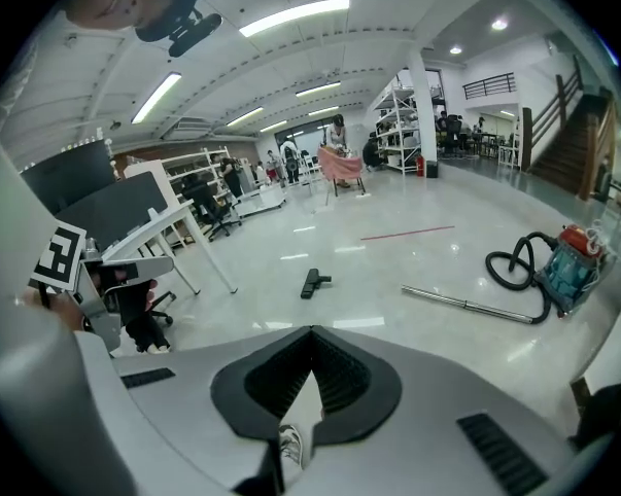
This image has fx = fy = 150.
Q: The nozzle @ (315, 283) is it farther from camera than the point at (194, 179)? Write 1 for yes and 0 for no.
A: 0
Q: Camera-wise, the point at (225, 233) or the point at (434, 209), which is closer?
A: The point at (434, 209).
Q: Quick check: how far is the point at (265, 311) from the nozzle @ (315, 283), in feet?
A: 1.2 feet.
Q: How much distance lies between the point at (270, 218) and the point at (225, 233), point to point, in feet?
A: 3.1 feet.
